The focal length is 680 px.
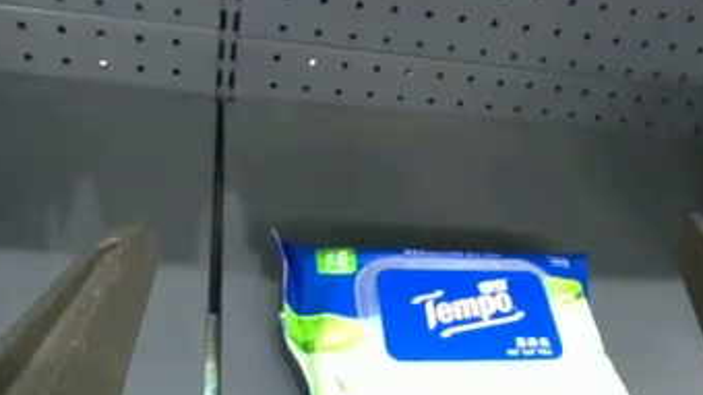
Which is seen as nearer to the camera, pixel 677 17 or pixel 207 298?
pixel 207 298

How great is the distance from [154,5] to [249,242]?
0.172 metres

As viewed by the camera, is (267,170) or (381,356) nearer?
(381,356)

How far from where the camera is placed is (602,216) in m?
0.503

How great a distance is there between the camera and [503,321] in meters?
0.350

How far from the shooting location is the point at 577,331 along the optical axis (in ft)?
1.179

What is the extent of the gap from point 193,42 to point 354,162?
0.139 meters

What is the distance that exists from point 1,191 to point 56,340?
0.363m

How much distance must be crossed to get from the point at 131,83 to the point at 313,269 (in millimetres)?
224

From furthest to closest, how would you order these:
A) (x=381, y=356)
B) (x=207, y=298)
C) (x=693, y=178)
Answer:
(x=693, y=178) → (x=207, y=298) → (x=381, y=356)

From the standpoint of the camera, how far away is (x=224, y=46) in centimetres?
48.7

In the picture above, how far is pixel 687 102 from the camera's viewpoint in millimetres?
561

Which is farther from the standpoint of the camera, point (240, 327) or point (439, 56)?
point (439, 56)

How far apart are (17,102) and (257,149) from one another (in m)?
0.162

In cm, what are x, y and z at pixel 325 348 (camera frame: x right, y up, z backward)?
(-1.3, -7.5, -33.0)

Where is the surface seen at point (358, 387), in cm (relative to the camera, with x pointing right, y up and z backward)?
(0.3, -9.1, -31.4)

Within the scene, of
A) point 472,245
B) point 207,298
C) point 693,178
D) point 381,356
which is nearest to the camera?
point 381,356

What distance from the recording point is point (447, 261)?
0.372 m

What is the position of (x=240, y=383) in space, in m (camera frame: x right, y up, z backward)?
(-0.059, -0.100, -0.353)

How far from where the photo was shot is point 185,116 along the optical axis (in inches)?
19.21

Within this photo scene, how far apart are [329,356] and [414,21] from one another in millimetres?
261

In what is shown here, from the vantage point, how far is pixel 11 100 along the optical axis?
461 mm

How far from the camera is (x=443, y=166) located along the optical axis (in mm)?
506
